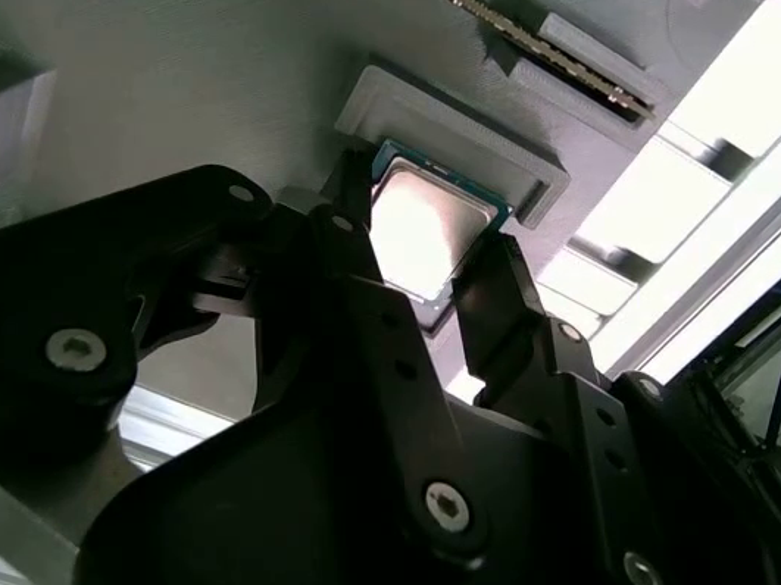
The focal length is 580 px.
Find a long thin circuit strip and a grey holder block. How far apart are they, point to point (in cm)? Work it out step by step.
Long thin circuit strip: pixel (549, 52), depth ~ 11.6 cm
Grey holder block: pixel (389, 103), depth ~ 13.6 cm
Offset in the image plane ~ 3.2 cm
Depth offset = 13.6 - 11.6 = 2.0 cm
Distance = sqrt(offset in the image plane**2 + depth offset**2) = sqrt(3.2**2 + 2.0**2) = 3.8 cm
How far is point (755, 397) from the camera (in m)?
1.158
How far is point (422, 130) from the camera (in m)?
0.140
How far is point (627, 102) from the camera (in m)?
0.120
